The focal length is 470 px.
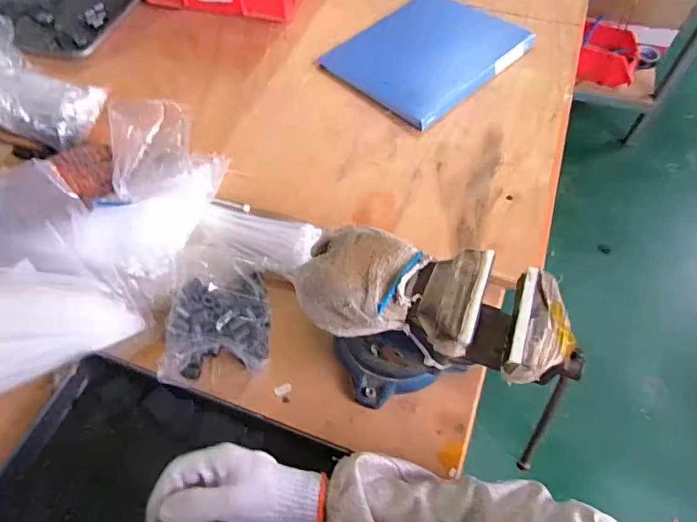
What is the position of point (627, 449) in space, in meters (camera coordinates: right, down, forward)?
(0.965, 0.653, 1.638)

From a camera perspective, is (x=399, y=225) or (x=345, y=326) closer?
(x=345, y=326)

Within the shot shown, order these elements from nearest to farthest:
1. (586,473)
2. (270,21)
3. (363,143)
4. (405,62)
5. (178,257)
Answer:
1. (178,257)
2. (363,143)
3. (405,62)
4. (270,21)
5. (586,473)

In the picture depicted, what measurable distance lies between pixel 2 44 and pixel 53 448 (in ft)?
2.219

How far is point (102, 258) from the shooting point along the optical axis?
58.6 centimetres

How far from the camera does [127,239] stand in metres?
0.599

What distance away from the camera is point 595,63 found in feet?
5.030

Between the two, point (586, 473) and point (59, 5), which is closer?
point (59, 5)

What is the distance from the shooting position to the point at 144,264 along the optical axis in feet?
1.945

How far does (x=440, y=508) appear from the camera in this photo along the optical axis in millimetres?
407

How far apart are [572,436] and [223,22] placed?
6.041 feet

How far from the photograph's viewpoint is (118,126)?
65.7 centimetres

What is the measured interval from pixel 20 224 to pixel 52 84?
0.223m

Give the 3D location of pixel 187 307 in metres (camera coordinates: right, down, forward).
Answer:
(-0.189, 0.055, 0.557)

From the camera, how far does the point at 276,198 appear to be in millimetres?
670

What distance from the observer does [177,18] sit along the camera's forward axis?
88.2 centimetres

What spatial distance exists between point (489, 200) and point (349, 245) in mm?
278

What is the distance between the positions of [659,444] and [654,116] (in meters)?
1.078

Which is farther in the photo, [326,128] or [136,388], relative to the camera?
[326,128]

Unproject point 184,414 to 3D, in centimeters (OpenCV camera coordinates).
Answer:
(-17.8, 16.7, 51.5)

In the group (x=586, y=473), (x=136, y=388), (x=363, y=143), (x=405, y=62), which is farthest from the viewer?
(x=586, y=473)

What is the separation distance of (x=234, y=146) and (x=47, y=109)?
26.6 cm

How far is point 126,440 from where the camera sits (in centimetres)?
50.7
